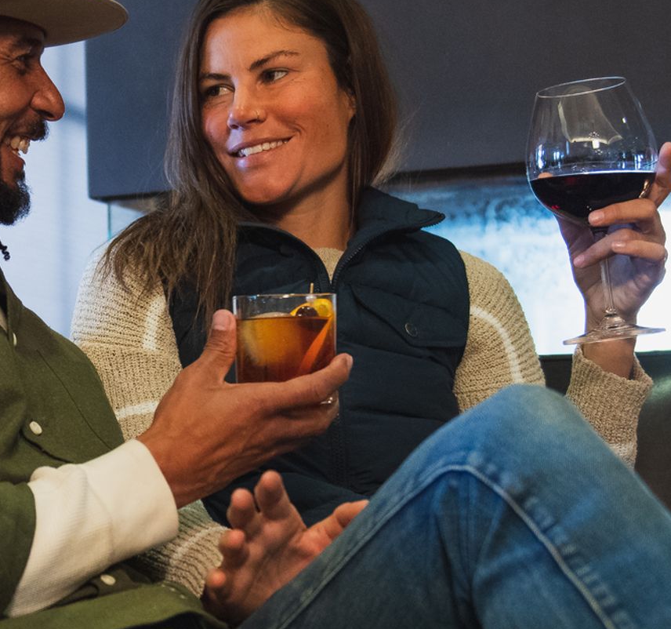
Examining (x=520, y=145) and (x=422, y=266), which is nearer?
(x=422, y=266)

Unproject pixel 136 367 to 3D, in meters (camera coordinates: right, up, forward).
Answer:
(-0.25, -0.07, 1.82)

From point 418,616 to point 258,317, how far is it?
1.20 feet

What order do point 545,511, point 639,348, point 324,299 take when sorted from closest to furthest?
1. point 545,511
2. point 324,299
3. point 639,348

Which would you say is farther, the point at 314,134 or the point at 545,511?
the point at 314,134

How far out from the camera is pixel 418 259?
2075mm

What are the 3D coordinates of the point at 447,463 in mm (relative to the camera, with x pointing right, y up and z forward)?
(83, -111, 1092)

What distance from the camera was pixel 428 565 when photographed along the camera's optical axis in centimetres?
113

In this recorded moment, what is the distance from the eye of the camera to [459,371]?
2.07 meters

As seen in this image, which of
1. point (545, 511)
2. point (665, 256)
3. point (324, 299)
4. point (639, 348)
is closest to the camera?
point (545, 511)

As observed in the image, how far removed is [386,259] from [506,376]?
23 cm

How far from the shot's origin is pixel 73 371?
5.05ft

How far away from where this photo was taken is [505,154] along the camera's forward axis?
2857 mm

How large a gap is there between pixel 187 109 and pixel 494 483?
1.18 meters

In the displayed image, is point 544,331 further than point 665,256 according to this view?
Yes

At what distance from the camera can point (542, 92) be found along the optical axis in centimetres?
157

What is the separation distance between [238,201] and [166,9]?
3.63ft

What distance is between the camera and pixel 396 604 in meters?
1.16

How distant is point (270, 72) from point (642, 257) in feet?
2.11

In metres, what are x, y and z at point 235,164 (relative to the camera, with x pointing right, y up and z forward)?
(-0.14, 0.21, 2.08)

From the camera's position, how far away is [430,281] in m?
2.04

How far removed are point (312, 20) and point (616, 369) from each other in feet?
2.21

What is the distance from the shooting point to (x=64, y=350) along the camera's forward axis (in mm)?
1568
